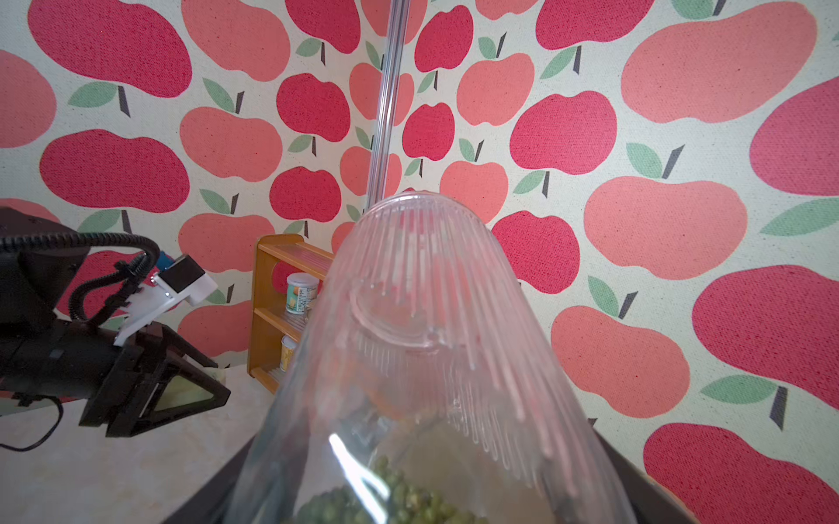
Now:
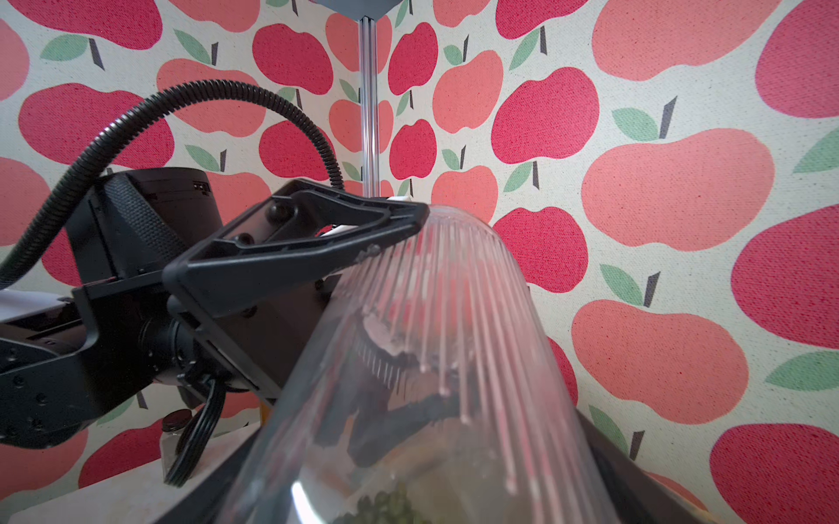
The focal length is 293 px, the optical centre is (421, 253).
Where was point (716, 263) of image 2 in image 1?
[684, 293]
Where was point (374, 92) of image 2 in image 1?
[398, 62]
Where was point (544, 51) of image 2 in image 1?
[576, 70]
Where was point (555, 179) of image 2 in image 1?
[563, 192]
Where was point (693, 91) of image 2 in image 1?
[698, 144]
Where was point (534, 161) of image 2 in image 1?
[547, 171]
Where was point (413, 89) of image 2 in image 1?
[440, 71]
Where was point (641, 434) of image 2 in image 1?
[594, 420]
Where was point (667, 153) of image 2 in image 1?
[665, 192]
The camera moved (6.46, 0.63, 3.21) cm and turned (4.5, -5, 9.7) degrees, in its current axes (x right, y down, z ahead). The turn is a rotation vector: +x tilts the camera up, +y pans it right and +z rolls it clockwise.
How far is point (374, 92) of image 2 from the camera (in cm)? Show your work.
Match in image 1: (398, 62)
Lens distortion: small, but non-square pixels can throw off triangulation
Depth by eye ≈ 85.5 cm
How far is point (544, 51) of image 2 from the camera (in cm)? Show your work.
Match in image 1: (576, 70)
Lens distortion: small, but non-square pixels can throw off triangulation
Depth by eye ≈ 49.0 cm
